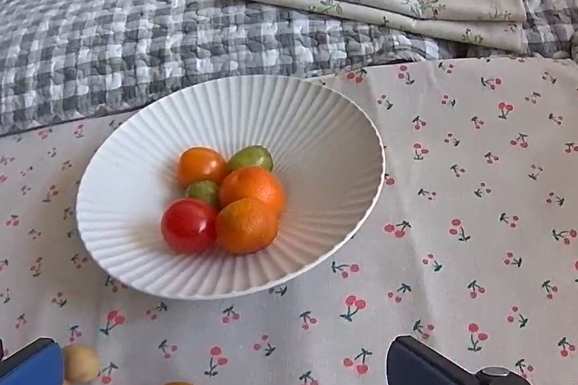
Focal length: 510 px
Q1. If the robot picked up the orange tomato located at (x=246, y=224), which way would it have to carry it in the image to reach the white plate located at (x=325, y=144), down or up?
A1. Up.

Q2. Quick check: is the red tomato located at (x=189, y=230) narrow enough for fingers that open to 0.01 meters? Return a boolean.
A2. False

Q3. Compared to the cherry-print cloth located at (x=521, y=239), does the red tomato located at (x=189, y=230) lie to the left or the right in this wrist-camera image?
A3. Left.

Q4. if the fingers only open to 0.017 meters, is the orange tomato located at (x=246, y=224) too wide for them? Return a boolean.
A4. True

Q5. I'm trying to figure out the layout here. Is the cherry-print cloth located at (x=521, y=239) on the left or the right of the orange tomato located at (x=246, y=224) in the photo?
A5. Right.

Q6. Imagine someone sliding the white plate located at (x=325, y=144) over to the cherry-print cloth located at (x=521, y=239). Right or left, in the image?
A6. Right.

